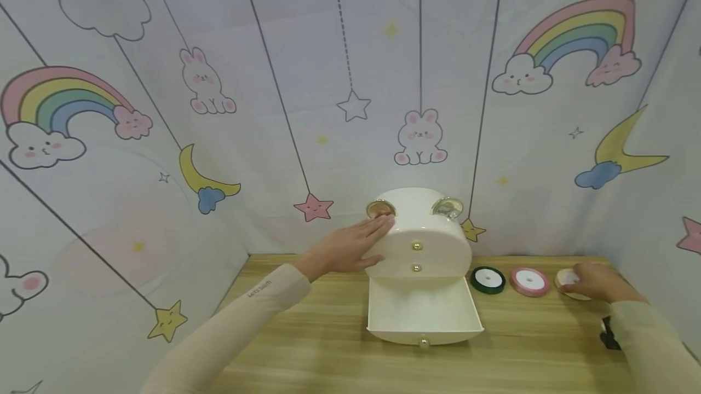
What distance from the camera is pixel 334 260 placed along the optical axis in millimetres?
475

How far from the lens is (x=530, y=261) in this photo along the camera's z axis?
27.33 inches

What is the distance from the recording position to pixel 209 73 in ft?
1.737

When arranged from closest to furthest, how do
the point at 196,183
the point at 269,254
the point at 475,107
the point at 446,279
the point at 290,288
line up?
1. the point at 290,288
2. the point at 475,107
3. the point at 446,279
4. the point at 196,183
5. the point at 269,254

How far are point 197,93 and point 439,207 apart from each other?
57.0 cm

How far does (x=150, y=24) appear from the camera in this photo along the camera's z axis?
0.497 m

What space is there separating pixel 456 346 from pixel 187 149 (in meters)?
0.779

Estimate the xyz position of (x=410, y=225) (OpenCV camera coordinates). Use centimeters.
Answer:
(13.1, 7.5, 63.3)

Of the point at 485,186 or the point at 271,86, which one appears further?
the point at 485,186

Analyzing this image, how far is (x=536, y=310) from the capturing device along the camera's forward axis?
60.3cm

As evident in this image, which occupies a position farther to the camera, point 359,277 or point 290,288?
point 359,277

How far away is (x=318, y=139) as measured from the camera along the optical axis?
1.944 ft

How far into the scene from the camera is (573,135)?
536 mm

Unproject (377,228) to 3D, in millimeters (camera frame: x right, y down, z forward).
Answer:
(45, 71, 534)

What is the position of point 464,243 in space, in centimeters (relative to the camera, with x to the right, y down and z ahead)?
(22.5, 10.8, 55.0)

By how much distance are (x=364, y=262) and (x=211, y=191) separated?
0.473 metres

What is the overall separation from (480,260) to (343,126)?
520mm

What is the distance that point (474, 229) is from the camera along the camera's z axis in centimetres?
69.8

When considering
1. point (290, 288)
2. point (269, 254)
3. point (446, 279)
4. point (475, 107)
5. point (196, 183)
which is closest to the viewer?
point (290, 288)

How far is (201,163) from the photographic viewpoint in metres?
0.676

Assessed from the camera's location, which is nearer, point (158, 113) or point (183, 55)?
point (183, 55)

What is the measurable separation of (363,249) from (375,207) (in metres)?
0.138

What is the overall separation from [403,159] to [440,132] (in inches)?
4.01
